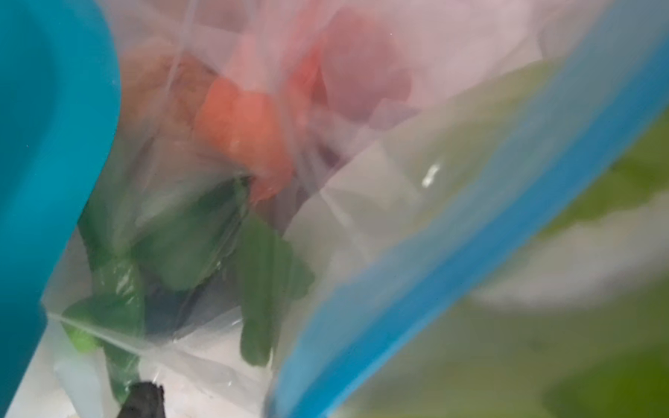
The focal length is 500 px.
Of the surface at column 5, row 338 and the surface at column 97, row 414, the shallower in depth is the surface at column 5, row 338.
The scene depth at the surface at column 13, row 95 is 9.9 centimeters.
The scene depth at the surface at column 15, row 337 is 8.3 centimeters.
The surface at column 21, row 201 and the surface at column 58, row 366 are 11.4 centimeters apart.
The scene depth at the surface at column 24, row 51 is 9.4 centimeters.
